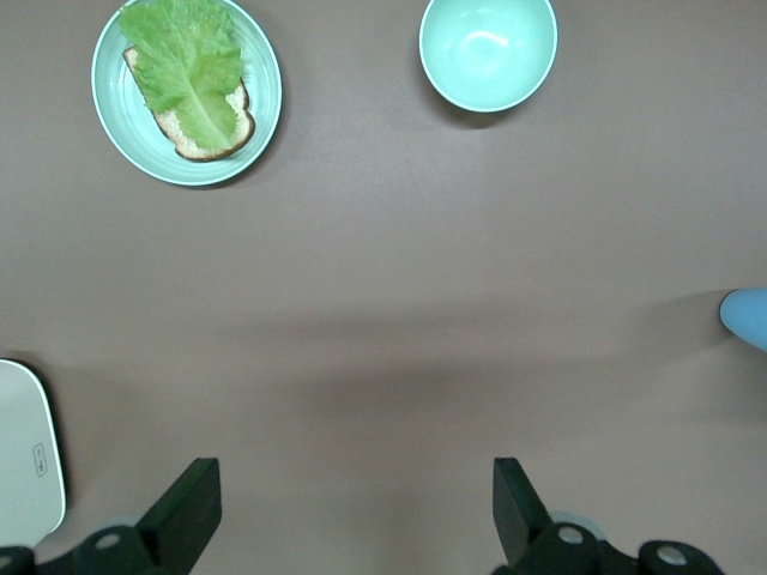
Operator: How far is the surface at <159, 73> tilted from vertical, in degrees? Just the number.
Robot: 76
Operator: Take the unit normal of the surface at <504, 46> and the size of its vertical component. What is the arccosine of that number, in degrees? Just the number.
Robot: 15
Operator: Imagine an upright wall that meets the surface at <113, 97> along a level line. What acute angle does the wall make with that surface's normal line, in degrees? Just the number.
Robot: 27
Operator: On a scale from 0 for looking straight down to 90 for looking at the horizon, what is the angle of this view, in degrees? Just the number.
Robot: 9
